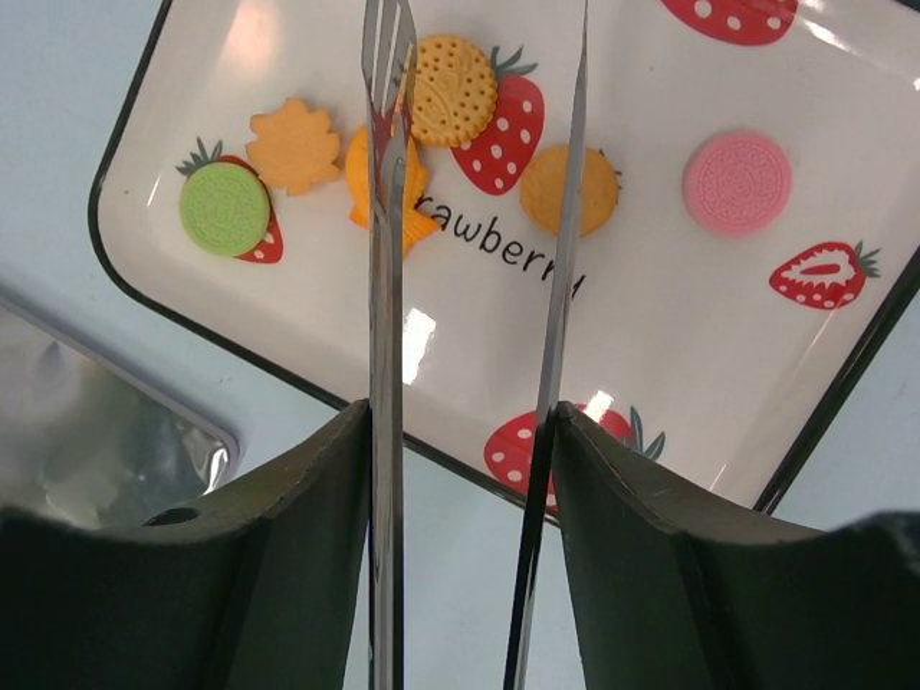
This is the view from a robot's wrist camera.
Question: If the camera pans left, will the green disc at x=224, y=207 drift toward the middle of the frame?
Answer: yes

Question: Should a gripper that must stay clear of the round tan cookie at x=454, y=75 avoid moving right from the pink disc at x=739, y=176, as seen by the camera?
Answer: no

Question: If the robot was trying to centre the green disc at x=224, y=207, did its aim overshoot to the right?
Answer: yes

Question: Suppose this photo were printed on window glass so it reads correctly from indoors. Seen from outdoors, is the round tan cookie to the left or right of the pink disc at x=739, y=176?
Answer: right

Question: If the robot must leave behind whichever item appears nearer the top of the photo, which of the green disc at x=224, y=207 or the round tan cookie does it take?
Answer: the green disc

